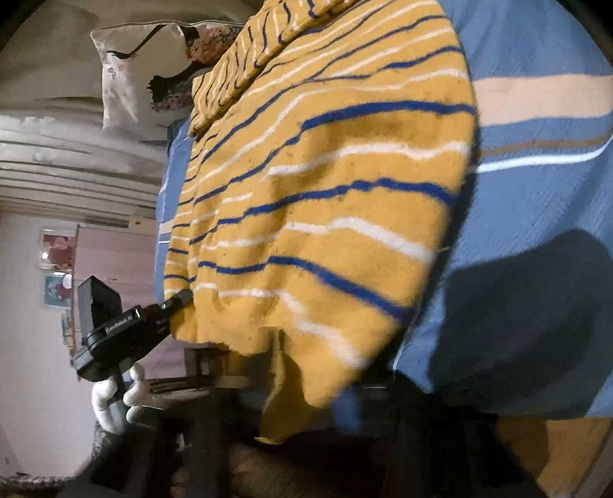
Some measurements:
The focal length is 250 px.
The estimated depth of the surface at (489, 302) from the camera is 2.9 in.
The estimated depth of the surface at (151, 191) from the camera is 41.8 in.
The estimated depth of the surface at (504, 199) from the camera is 2.9 in.
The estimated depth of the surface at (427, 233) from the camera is 3.3 in.
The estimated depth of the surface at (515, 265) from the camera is 2.7 in.
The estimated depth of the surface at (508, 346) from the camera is 2.6 in.
